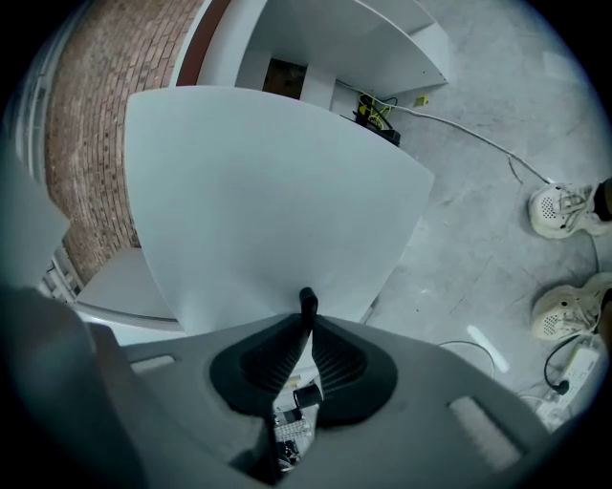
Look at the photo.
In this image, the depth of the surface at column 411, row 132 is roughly 45 cm.
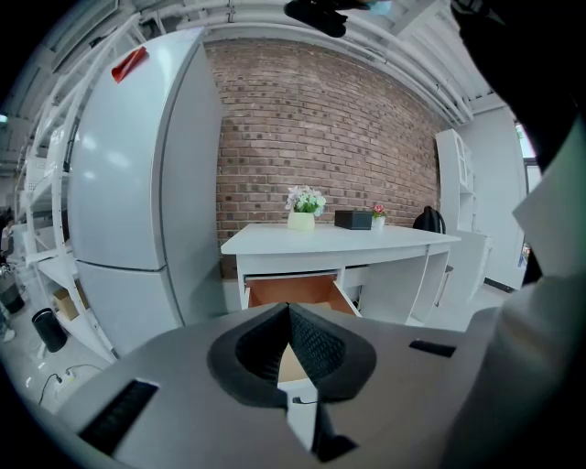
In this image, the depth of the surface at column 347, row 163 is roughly 93 cm.
